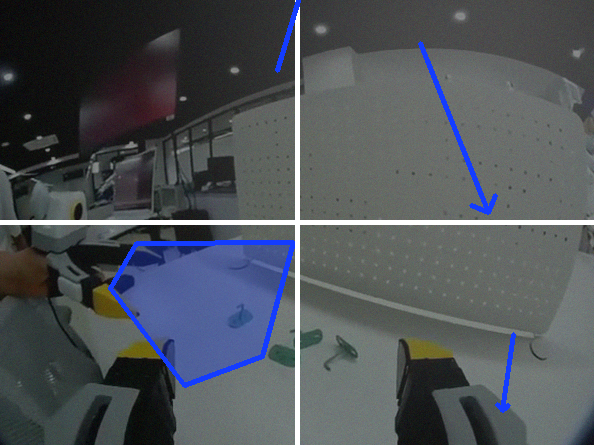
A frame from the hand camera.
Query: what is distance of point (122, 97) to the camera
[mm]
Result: roughly 527 millimetres
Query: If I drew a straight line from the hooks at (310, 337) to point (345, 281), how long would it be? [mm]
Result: roughly 154 millimetres
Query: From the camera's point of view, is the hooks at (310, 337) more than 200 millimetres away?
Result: yep
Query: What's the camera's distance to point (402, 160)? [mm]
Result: roughly 299 millimetres
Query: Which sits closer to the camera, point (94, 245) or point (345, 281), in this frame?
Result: point (94, 245)
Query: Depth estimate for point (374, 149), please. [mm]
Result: roughly 321 millimetres
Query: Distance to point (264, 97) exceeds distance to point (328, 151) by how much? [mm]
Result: roughly 3473 millimetres
